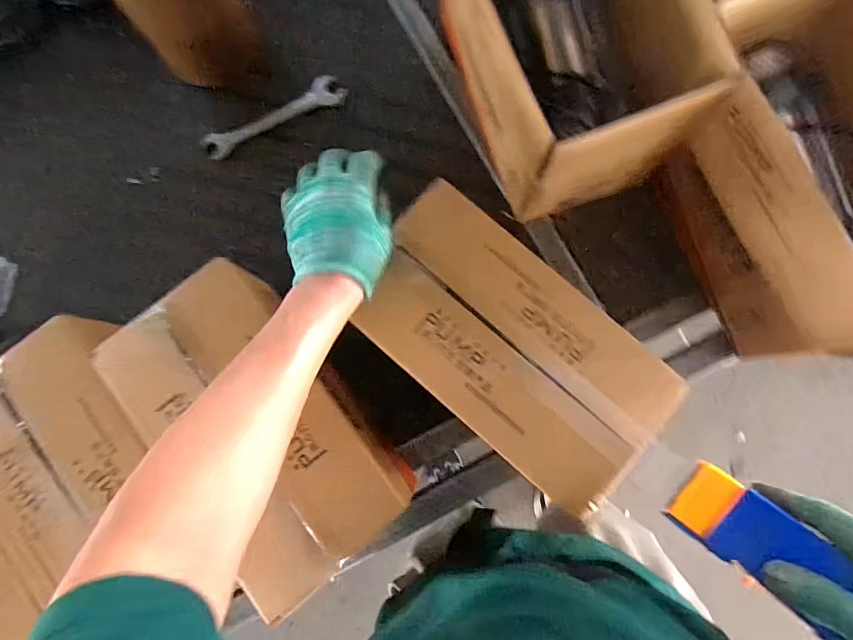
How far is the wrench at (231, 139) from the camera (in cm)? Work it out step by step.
Edge pixels: (204, 150), (341, 86)
True size across the view ≈ 22.2 cm
Size in the image = √((341 − 204)² + (150 − 86)²) = 151 px
Focal length ≈ 450 px
Distance from the camera = focal length × true size / size in the image = 450 × 22.2 / 151 = 66.2 cm
